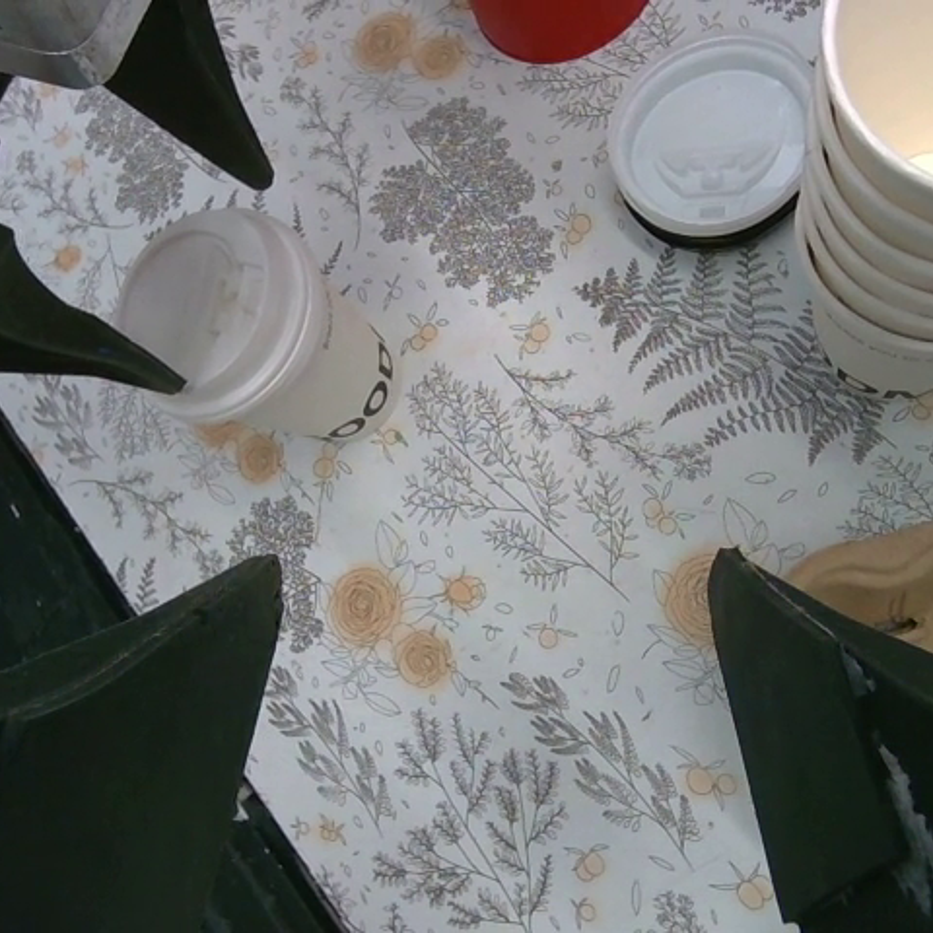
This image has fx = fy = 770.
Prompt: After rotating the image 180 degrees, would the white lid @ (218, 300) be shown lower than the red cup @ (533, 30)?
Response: no

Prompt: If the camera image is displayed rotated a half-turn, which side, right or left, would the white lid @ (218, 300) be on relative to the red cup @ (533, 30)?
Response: right

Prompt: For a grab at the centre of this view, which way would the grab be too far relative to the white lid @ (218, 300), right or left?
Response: right

